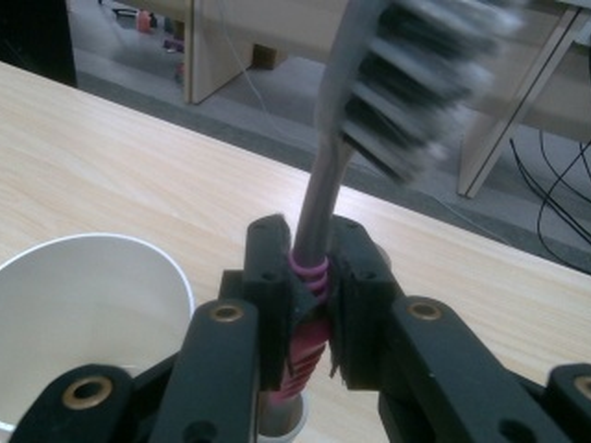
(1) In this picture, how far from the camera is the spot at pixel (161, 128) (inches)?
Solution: roughly 15.4 in
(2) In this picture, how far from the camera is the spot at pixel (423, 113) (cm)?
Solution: roughly 6.7 cm
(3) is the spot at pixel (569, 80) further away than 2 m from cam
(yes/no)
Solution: no
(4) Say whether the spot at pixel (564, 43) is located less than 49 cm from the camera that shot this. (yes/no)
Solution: no
